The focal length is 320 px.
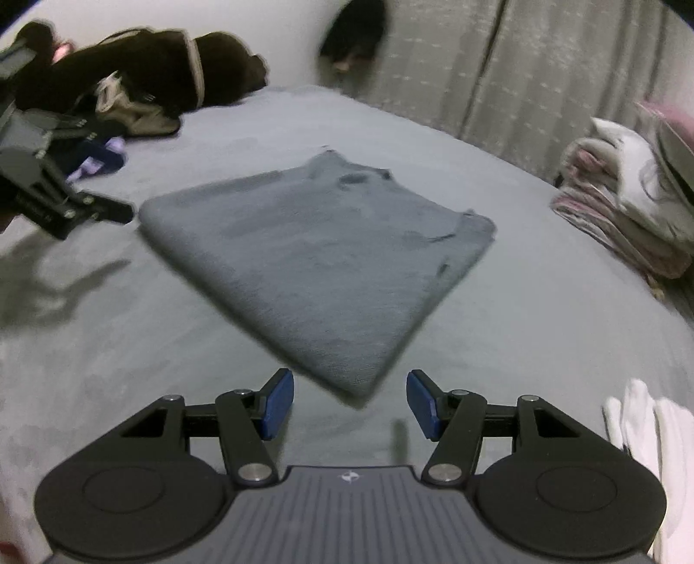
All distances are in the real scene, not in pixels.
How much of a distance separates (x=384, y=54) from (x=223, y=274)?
9.430 feet

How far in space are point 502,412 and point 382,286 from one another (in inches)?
6.19

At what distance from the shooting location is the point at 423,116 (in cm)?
228.6

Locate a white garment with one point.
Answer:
(651,442)

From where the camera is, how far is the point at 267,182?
12.87 inches

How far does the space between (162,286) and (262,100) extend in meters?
1.06

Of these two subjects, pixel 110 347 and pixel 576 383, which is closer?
pixel 110 347

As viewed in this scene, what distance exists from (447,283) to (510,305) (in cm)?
7.8

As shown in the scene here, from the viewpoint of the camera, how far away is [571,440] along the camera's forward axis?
58mm

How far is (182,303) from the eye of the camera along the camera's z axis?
0.664ft

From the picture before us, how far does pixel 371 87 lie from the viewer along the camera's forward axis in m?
2.37

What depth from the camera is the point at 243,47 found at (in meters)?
0.72

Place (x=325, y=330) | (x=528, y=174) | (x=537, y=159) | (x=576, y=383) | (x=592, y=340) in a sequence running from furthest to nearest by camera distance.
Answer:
(x=537, y=159), (x=528, y=174), (x=592, y=340), (x=576, y=383), (x=325, y=330)

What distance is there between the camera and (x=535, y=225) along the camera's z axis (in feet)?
1.84

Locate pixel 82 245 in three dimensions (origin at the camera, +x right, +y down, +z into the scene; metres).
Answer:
(-0.244, -0.052, 0.216)

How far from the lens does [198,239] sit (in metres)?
0.23

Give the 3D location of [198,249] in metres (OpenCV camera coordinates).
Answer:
(-0.111, -0.039, 0.217)

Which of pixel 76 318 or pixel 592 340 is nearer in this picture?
pixel 76 318
